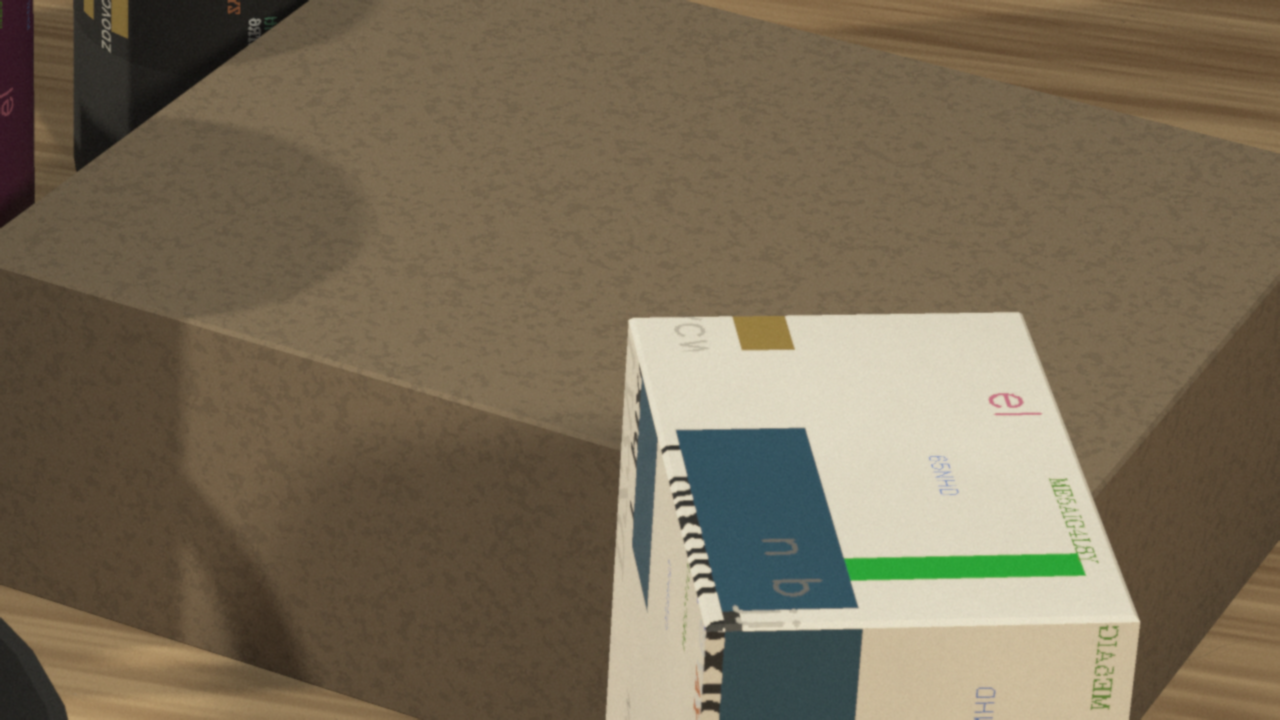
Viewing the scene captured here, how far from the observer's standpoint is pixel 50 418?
3.459 feet

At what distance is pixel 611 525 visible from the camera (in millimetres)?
1001

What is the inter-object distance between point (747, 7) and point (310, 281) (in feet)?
1.06

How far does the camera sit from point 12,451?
1063 mm

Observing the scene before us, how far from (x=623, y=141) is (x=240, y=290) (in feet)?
0.35

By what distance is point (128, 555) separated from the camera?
1061 mm

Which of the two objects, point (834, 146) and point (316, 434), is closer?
point (316, 434)

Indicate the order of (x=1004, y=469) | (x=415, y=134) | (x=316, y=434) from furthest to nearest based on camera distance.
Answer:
(x=415, y=134) > (x=316, y=434) > (x=1004, y=469)

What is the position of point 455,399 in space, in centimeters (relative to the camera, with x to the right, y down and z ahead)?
(-3.6, 0.8, 100.6)

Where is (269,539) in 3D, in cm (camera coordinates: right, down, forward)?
(-7.4, 3.6, 104.2)

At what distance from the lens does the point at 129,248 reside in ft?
3.45

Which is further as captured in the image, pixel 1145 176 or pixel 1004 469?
pixel 1145 176

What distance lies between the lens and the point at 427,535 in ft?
3.36

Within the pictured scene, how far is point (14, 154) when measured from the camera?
114.4 cm

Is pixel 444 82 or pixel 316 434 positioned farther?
pixel 444 82

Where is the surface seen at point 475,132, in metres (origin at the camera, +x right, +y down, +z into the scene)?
(-0.035, -0.048, 1.105)

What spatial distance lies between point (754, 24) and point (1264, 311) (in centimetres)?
15.4

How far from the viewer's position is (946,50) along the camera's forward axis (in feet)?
4.35

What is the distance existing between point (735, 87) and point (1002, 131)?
0.194 ft

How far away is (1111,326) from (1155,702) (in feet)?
0.26

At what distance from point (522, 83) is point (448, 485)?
140 mm

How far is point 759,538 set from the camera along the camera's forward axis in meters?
0.80

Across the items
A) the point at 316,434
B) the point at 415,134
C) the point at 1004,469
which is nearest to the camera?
the point at 1004,469
